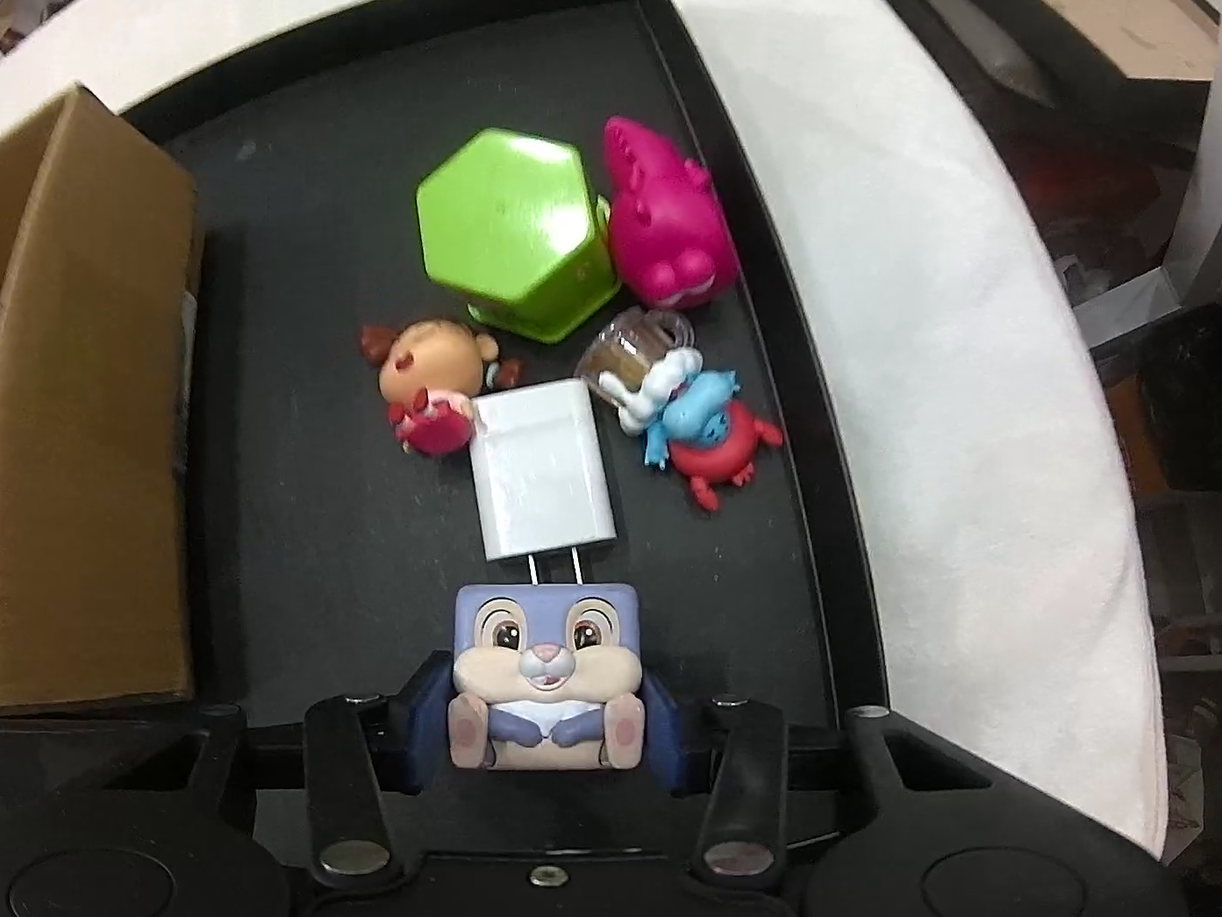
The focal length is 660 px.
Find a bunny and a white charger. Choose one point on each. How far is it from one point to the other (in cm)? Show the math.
Bunny: pixel (544, 671), depth ≈ 12.2 cm
White charger: pixel (539, 469), depth ≈ 17.1 cm
Gap in the image plane ≈ 4.2 cm
Depth gap = 17.1 − 12.2 = 4.9 cm
Distance = √(gap in the image plane² + depth gap²) = √(4.2² + 4.9²) = 6.5 cm
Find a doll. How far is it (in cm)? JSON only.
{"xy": [434, 381], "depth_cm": 17.0}
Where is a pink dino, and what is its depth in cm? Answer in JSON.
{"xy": [667, 214], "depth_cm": 16.2}
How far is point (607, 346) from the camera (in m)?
0.172
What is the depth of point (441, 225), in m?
0.155
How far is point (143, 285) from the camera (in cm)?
17.3
